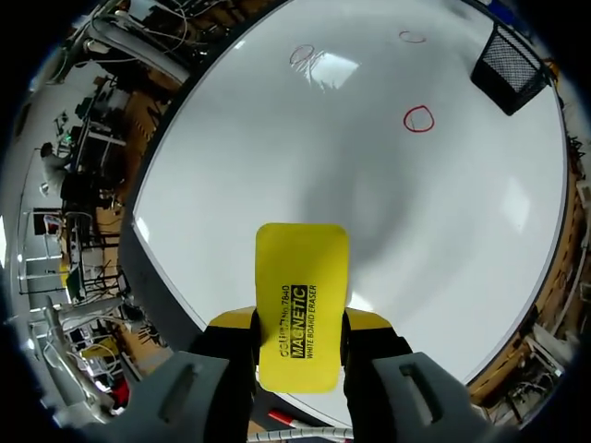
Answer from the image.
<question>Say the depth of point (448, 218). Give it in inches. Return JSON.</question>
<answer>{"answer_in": 5.4}</answer>
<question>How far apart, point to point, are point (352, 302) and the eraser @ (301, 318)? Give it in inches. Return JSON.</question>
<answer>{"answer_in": 3.6}</answer>
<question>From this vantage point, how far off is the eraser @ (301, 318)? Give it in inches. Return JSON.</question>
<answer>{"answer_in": 3.5}</answer>
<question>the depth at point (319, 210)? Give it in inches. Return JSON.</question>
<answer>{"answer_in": 6.7}</answer>
